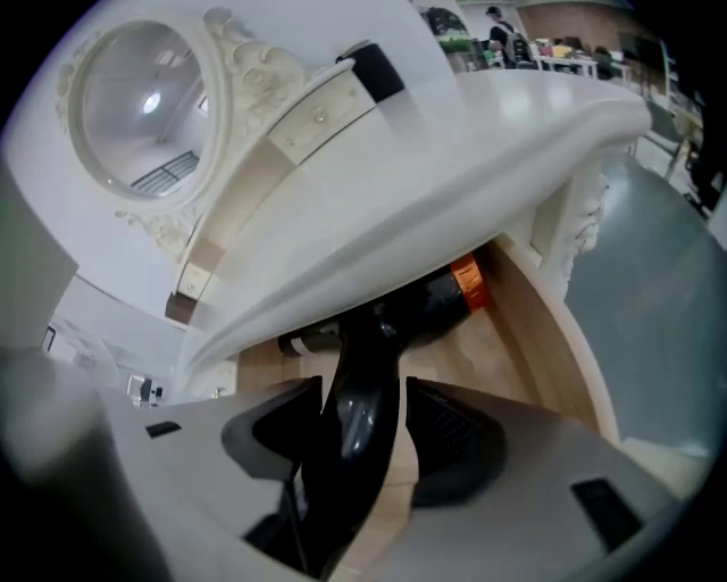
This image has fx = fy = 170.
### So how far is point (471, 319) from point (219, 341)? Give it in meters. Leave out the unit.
0.213

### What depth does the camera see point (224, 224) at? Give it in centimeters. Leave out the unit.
38.4

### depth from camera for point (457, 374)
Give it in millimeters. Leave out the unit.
130

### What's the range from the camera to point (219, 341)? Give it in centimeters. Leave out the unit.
10.8

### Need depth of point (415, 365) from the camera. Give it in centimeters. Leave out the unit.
15.5

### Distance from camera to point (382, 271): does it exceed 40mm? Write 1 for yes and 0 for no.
1

